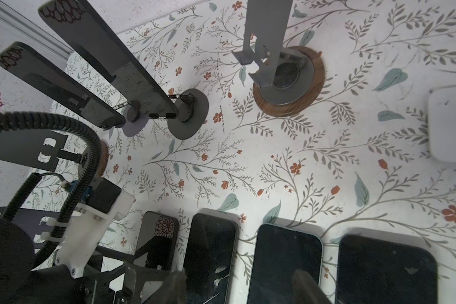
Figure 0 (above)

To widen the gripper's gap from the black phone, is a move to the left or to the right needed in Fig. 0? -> Left
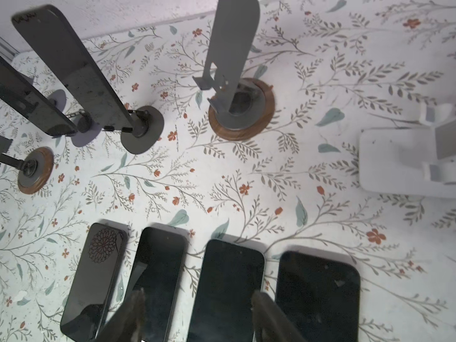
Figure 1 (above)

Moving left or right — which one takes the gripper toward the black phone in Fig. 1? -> Left
